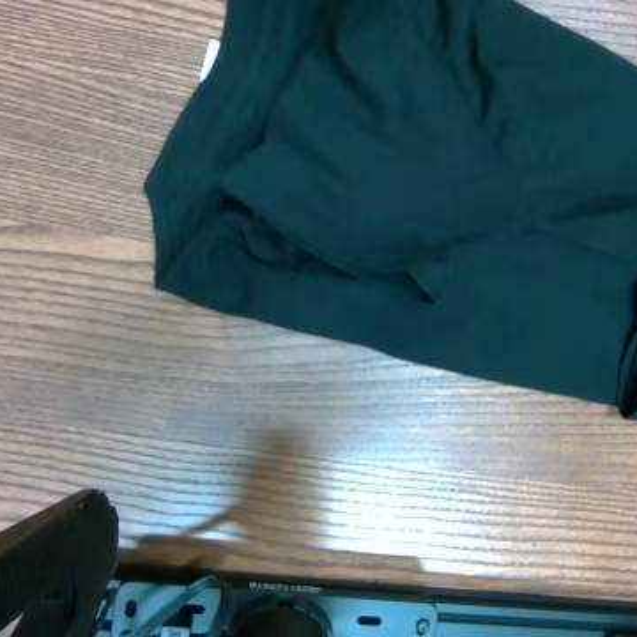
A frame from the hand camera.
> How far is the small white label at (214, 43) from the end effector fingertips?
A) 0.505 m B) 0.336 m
B)
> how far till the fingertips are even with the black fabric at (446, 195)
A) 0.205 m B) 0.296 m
B)
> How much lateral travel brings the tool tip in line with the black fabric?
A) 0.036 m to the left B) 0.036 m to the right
B)
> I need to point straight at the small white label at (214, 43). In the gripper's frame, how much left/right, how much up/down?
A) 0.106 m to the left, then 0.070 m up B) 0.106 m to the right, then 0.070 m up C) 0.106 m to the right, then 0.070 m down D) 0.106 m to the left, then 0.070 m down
A)
